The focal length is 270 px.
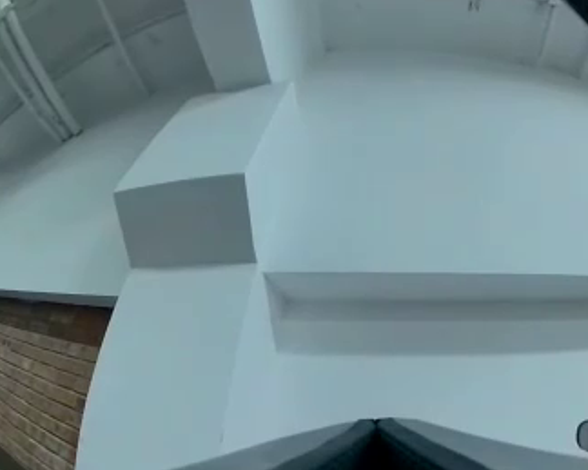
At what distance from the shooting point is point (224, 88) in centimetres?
100.7

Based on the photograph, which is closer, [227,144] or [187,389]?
[187,389]

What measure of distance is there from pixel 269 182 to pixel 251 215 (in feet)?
0.440

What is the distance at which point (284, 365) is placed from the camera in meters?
0.659

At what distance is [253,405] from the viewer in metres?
0.529

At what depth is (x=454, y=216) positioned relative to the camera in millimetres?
622

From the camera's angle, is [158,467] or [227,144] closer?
[158,467]

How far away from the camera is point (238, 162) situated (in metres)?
0.645

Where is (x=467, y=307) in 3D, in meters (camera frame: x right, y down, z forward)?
(0.451, 0.184, 0.605)

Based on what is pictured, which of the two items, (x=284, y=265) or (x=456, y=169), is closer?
(x=284, y=265)

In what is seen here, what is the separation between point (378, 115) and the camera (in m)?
1.010

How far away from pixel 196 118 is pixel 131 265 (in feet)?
1.604

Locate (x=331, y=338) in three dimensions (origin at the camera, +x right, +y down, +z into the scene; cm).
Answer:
(8.9, 26.5, 66.8)

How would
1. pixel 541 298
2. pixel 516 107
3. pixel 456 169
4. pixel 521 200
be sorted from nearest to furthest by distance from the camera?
pixel 541 298 < pixel 521 200 < pixel 456 169 < pixel 516 107

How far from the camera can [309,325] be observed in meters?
0.708

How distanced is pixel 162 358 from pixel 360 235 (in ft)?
1.746

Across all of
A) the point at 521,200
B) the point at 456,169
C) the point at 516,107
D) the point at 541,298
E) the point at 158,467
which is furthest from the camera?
the point at 516,107

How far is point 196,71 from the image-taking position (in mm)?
1910

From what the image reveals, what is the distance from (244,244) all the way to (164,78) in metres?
2.007

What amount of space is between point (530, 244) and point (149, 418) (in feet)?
3.132

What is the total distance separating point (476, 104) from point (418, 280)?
0.915 metres

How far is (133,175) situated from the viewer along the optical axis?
0.765 metres

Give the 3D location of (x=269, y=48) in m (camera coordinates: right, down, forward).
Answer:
(-0.111, -0.652, 0.919)
